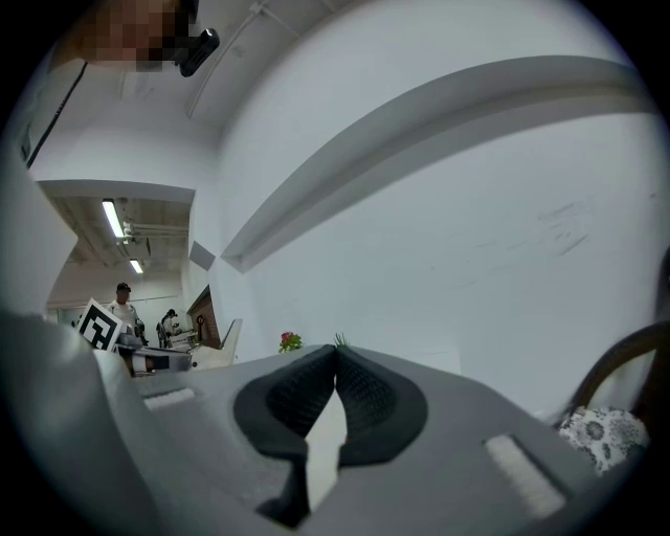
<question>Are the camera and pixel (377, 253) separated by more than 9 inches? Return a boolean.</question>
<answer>True</answer>
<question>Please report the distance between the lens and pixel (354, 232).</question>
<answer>I'd say 57.7 centimetres.</answer>
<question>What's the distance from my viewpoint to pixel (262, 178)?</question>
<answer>Depth: 64.4 centimetres.</answer>
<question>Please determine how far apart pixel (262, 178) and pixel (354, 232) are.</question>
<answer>Approximately 50.6 centimetres.</answer>
